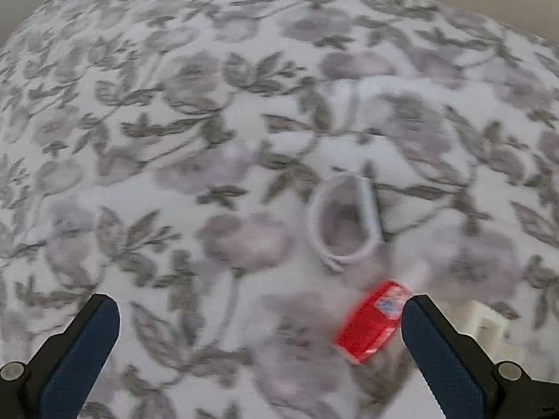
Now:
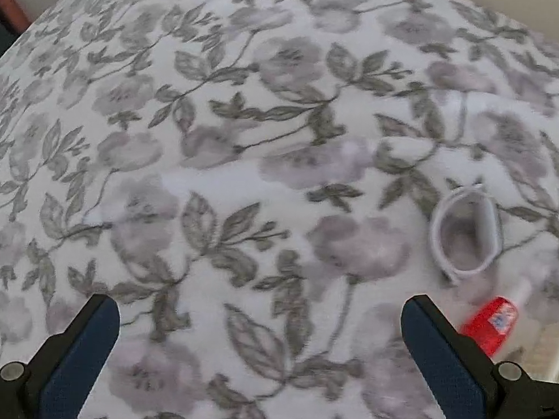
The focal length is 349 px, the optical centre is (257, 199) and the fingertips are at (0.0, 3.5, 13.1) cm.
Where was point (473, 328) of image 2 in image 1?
[361, 315]
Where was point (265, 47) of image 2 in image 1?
[170, 66]
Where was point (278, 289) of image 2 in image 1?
[174, 286]
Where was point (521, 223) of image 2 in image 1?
[416, 203]
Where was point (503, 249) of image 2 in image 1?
[387, 231]
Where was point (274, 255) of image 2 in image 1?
[168, 256]
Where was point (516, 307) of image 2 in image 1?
[409, 289]
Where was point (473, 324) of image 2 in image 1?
[360, 311]
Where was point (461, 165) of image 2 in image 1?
[346, 152]
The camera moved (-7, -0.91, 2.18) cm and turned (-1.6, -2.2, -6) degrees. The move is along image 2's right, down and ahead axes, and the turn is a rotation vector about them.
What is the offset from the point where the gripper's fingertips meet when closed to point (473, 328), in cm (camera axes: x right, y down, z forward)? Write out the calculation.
Same point in image 1: (361, 315)
Lens distortion: too large to triangulate
Depth ≈ 17.0 cm
Right of the camera ≈ 13.0 cm
Down from the camera ≈ 7.7 cm
From the fingertips = (right, down, depth) − fingertips = (13.0, 7.7, 17.0) − (0.0, 3.5, 13.1) = (13.0, 4.2, 3.9) cm
Between the fingers? no
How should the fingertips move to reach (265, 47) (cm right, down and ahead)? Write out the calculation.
Same point in image 1: (170, 66)
Lens distortion: too large to triangulate
Depth ≈ 31.5 cm
Right of the camera ≈ 0.7 cm
Down from the camera ≈ -14.7 cm
From the fingertips = (right, down, depth) − fingertips = (0.7, -14.7, 31.5) − (0.0, 3.5, 13.1) = (0.7, -18.2, 18.4) cm
Between the fingers? no
